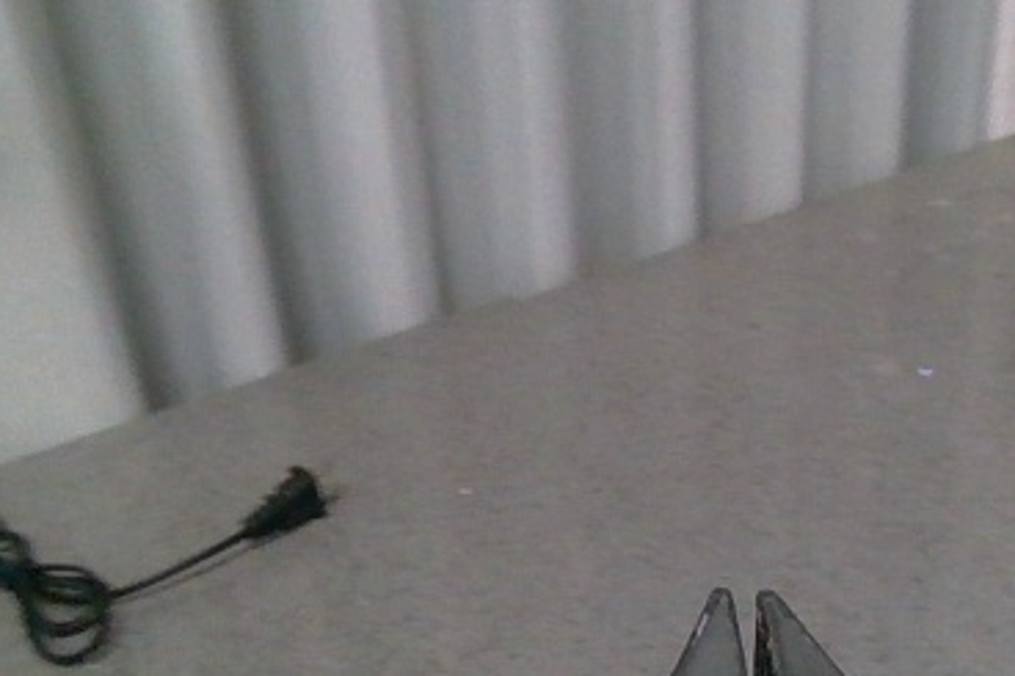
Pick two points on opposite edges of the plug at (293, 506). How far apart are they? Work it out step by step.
Real size ≈ 3.8 cm
Edges: (263, 539), (318, 480)
Apparent size = √((318 − 263)² + (539 − 480)²) = 81 px
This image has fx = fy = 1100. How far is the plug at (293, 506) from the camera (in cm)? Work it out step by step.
Depth = focal length × real size ÷ apparent size = 1100 × 3.8 ÷ 81 = 51.6 cm
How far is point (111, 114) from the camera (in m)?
0.625
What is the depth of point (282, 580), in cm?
50.8
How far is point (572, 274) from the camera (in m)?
0.846
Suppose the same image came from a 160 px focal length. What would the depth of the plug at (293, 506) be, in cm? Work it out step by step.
Depth = focal length × real size ÷ apparent size = 160 × 3.8 ÷ 81 = 7.5 cm
